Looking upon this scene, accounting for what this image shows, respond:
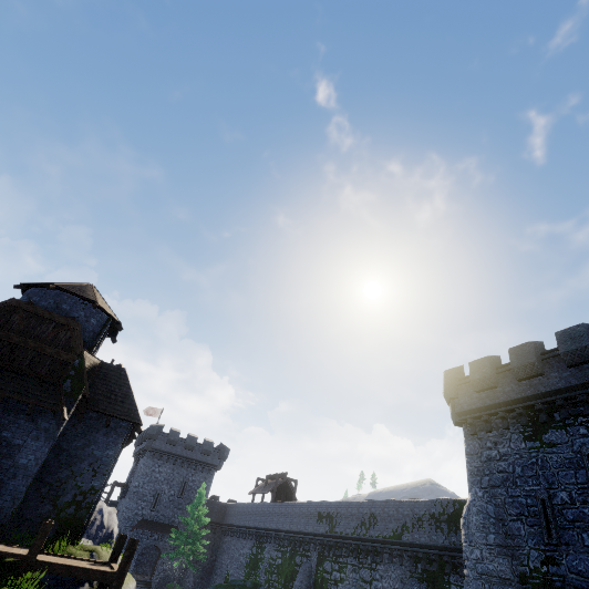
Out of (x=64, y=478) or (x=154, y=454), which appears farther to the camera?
(x=154, y=454)

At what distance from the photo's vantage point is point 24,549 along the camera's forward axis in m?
13.6

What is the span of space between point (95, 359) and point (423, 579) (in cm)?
2451

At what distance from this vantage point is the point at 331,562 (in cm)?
2931

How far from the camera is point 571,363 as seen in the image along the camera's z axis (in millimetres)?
16010

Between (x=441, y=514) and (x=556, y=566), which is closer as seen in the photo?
(x=556, y=566)

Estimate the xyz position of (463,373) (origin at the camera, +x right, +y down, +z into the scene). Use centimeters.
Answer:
(1079, 508, 2191)

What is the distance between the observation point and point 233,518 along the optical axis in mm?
48218

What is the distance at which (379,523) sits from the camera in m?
26.1

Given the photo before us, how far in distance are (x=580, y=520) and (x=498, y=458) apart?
4.21 meters

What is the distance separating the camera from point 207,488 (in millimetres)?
49794

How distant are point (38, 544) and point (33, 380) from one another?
6825 millimetres

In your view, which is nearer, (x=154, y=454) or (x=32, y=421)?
(x=32, y=421)

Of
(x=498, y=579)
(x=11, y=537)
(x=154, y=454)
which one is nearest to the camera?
(x=498, y=579)

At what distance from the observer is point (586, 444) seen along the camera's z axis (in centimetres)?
1474

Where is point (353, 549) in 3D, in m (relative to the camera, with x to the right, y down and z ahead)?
(4.78, 20.24, 27.63)

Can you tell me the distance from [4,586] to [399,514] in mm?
22427

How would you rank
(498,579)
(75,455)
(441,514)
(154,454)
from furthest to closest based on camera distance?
(154,454) > (441,514) > (75,455) > (498,579)

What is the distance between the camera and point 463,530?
57.3 feet

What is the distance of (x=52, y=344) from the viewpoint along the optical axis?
17607 millimetres

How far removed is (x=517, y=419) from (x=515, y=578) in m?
6.91

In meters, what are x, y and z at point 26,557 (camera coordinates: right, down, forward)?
(-8.80, 8.70, 12.10)

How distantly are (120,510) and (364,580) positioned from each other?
3462cm
